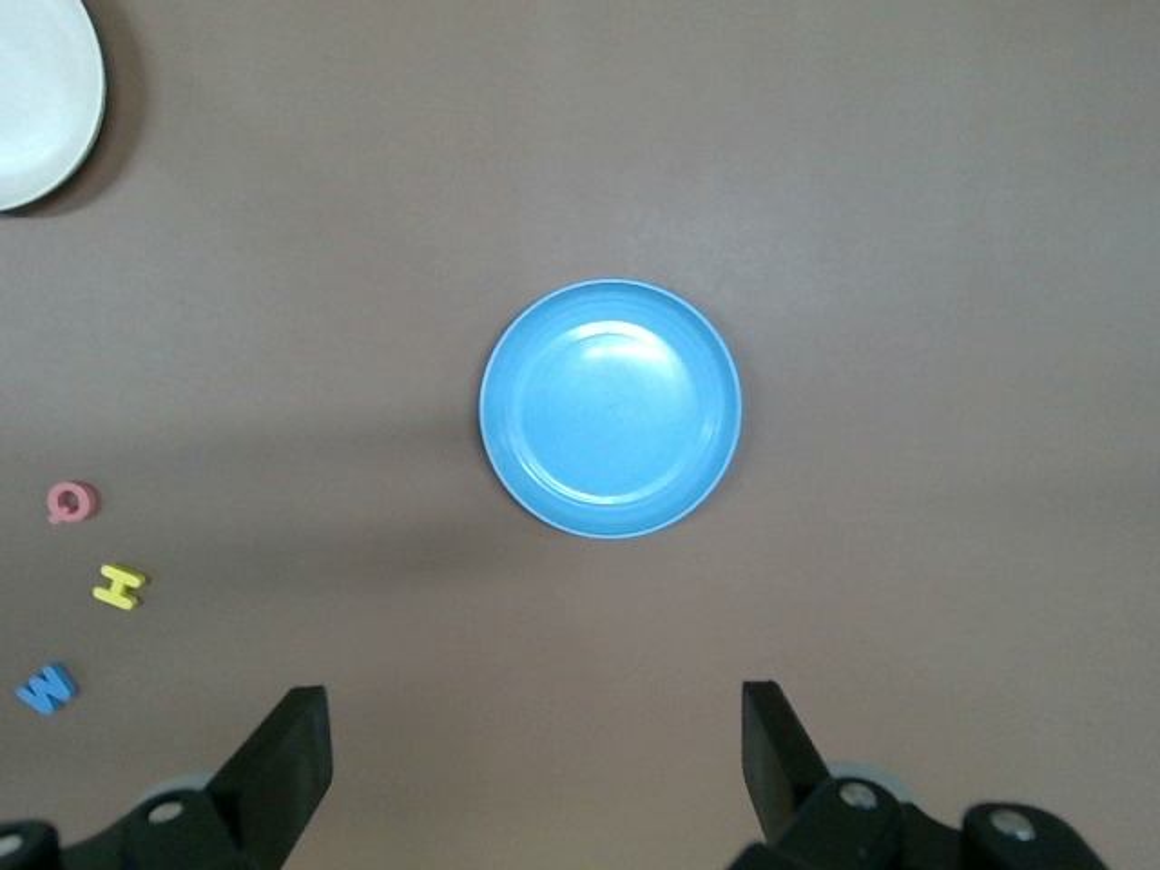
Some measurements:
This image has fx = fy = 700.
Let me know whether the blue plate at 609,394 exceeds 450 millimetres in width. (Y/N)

N

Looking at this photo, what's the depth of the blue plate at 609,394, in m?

0.548

